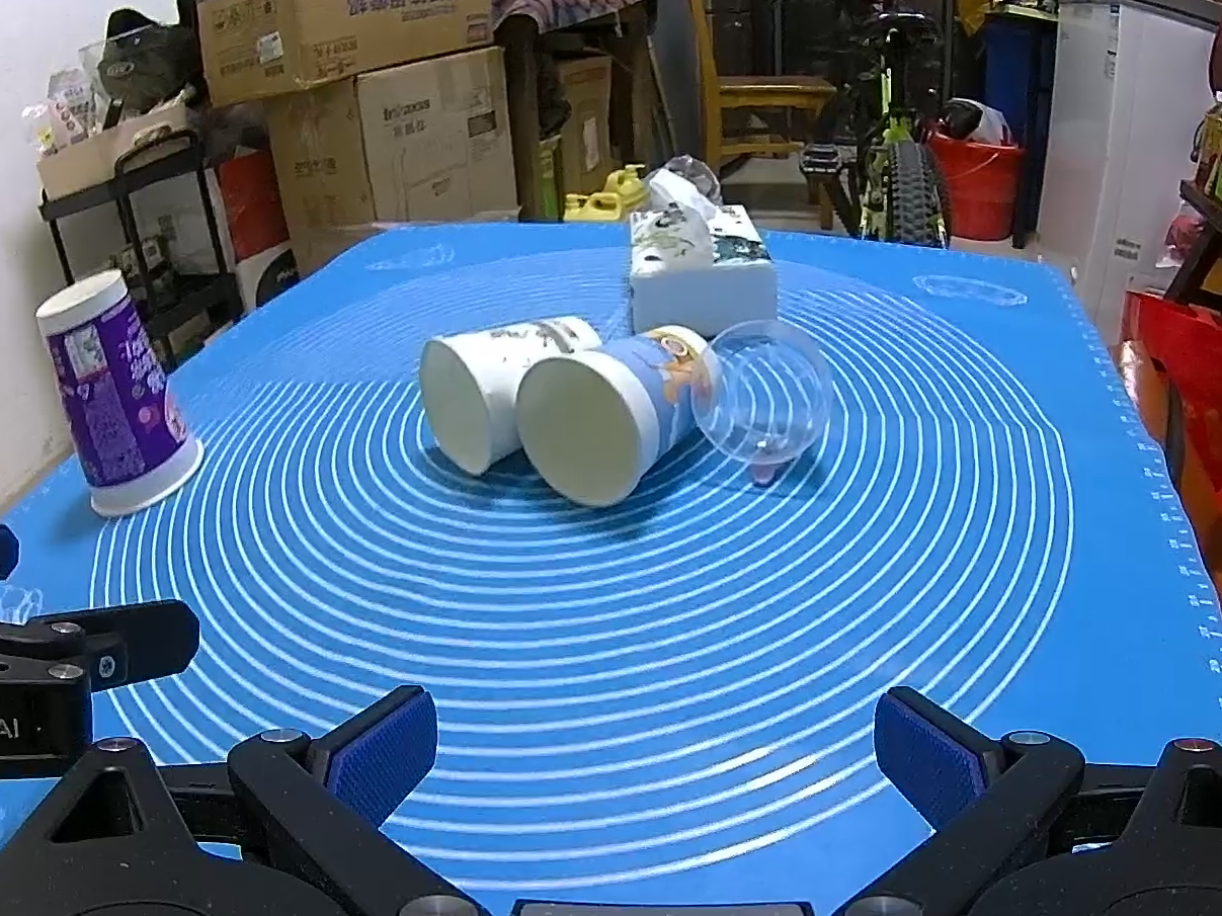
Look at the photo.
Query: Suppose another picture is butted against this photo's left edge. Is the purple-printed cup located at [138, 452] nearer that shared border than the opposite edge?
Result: yes
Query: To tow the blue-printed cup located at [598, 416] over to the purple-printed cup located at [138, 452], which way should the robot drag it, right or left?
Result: left
